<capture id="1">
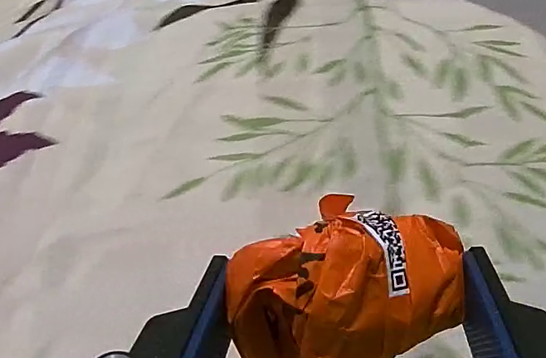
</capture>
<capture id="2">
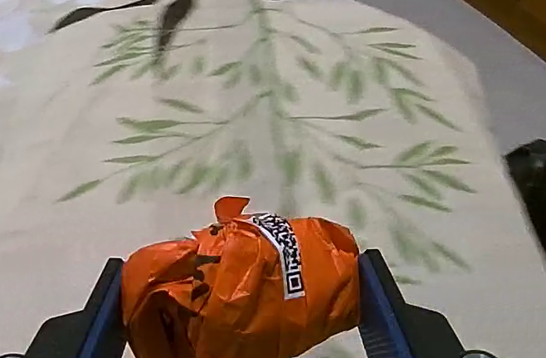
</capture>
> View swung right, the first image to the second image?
yes
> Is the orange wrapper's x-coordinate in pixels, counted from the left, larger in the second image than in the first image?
no
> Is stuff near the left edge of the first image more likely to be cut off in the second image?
yes
